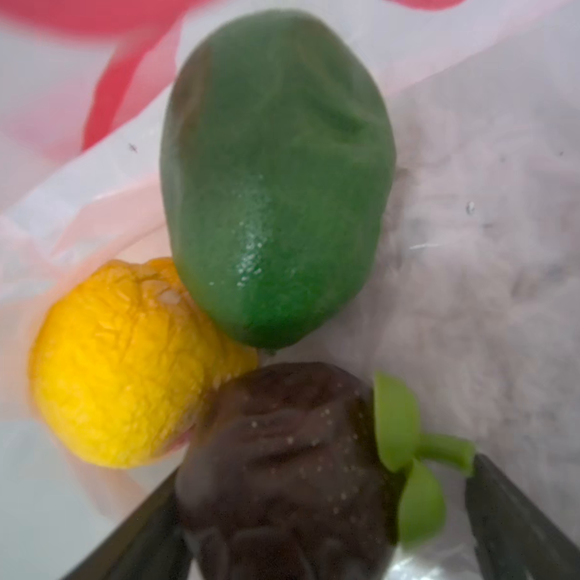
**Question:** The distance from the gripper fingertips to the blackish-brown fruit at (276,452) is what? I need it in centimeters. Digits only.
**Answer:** 3.4

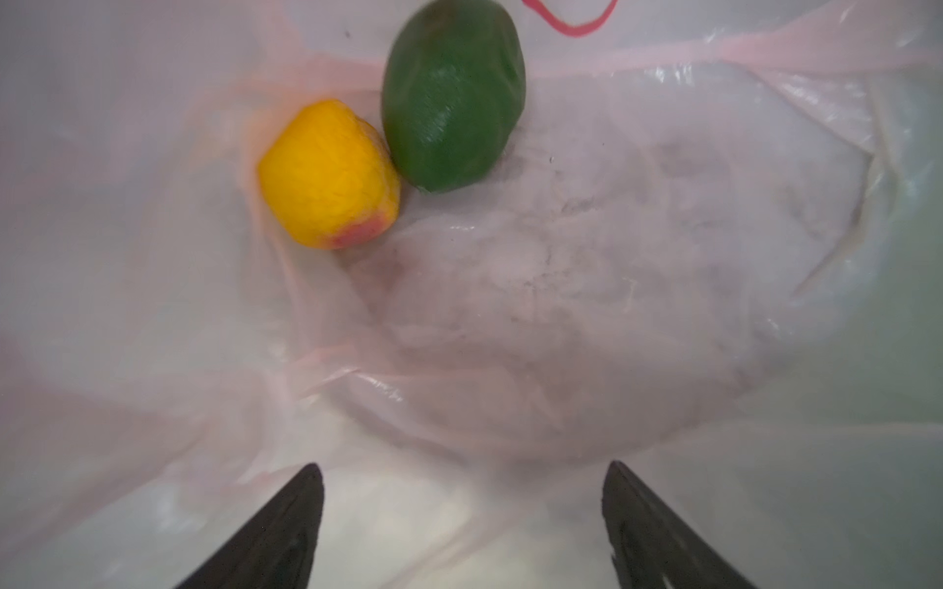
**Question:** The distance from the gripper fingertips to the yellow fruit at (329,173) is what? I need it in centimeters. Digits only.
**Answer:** 12.1

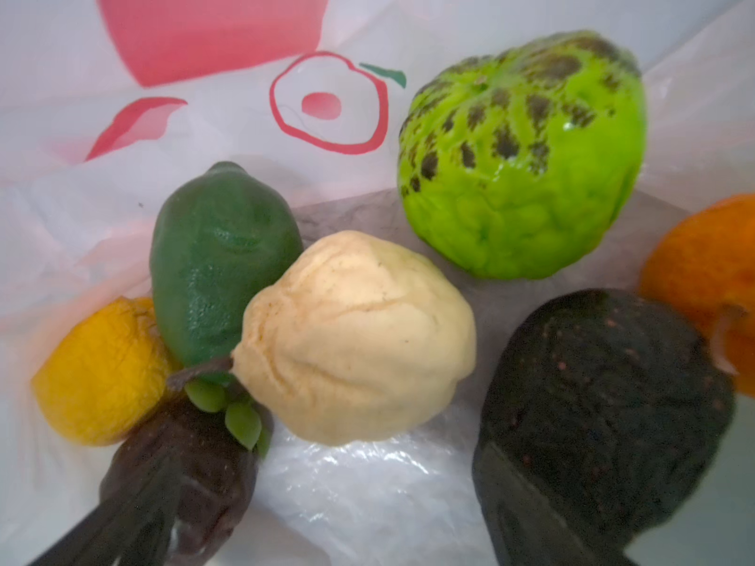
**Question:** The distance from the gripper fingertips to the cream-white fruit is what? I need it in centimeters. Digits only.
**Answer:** 3.7

